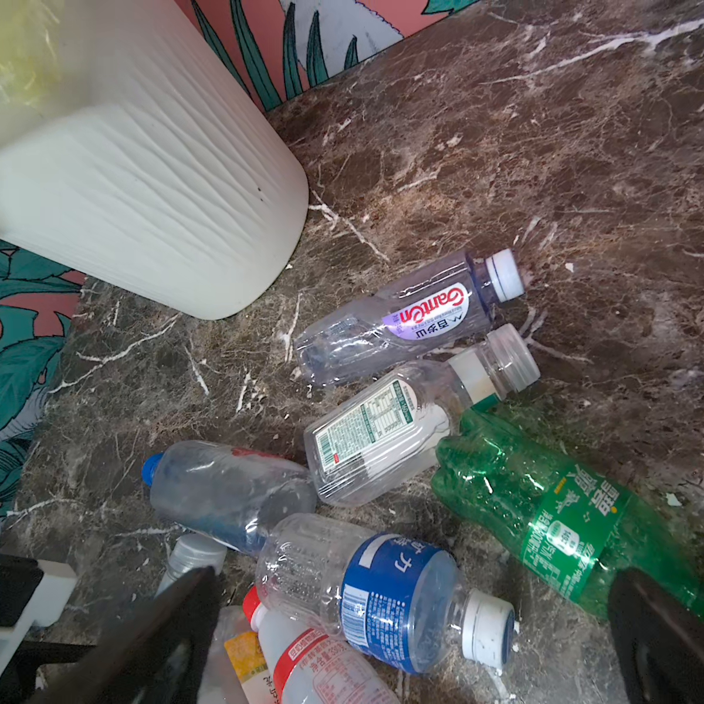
### With pixel rows counted downward from the top edge, which has the larger row number, the purple-labelled bottle at (413,317) or the green bottle at (554,512)?
(A) the purple-labelled bottle
(B) the green bottle
(B) the green bottle

### If this image were projected onto a thin screen and watched from behind the screen, would the blue-labelled bottle at (388,597) appear to the left or right of the green bottle at (554,512)?
(A) right
(B) left
(A) right

### Would light from a torch held at the blue-labelled bottle at (388,597) have to travel left or right across the picture to reach the green bottle at (554,512)?
(A) left
(B) right
(B) right

### To move the cream ribbed bin at (127,182) farther from the middle of the picture, which way would it have to go, left or right?
(A) right
(B) left
(B) left

